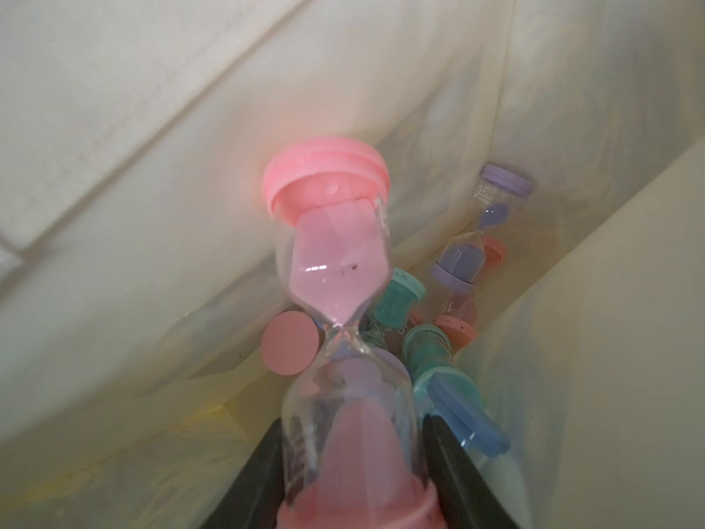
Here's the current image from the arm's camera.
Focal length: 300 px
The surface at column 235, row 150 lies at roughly 71 mm from the camera.
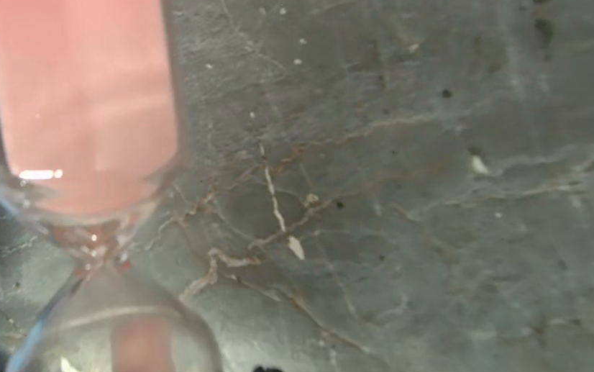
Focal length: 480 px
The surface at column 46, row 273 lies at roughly 148 mm from the camera.
